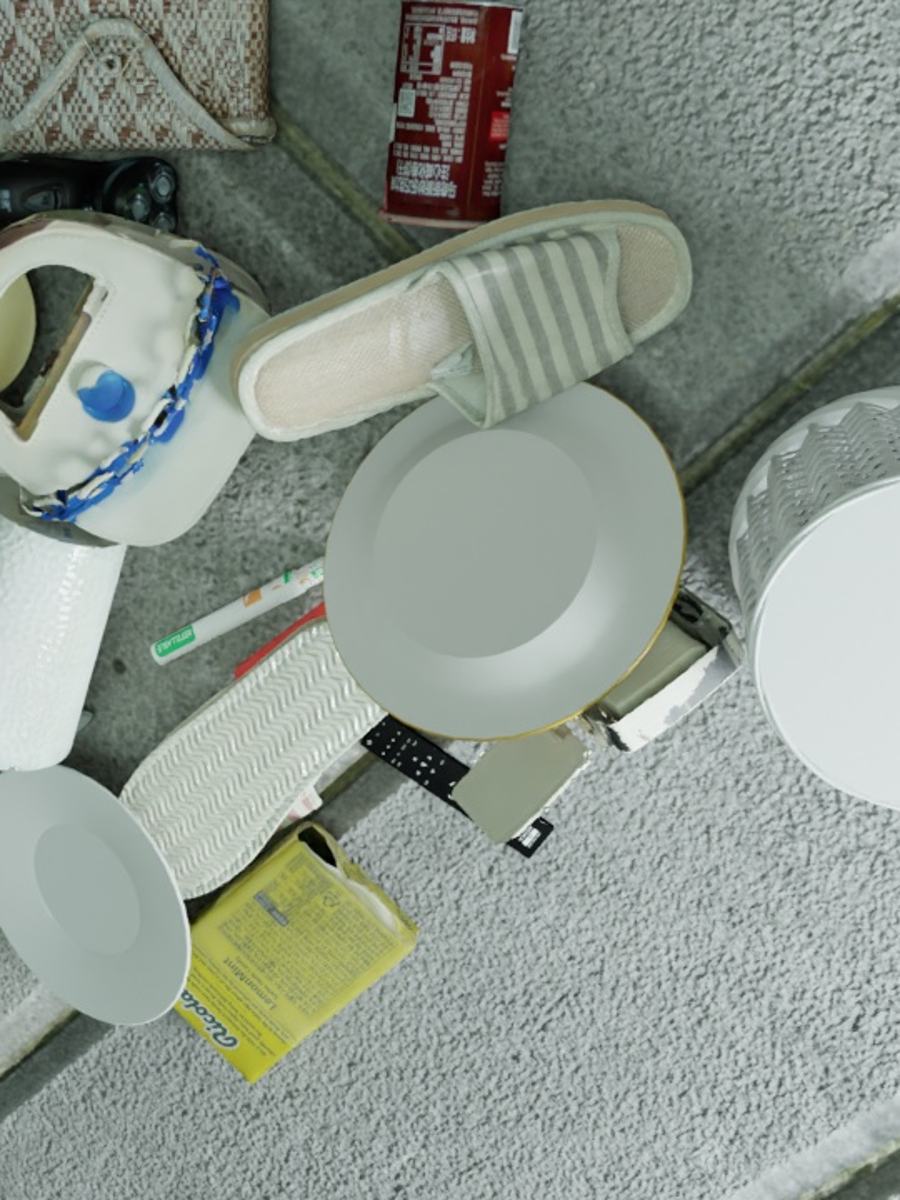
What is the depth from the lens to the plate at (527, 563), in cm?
90.2
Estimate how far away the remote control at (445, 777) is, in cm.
103.9
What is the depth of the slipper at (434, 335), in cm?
88.0
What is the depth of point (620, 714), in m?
0.873
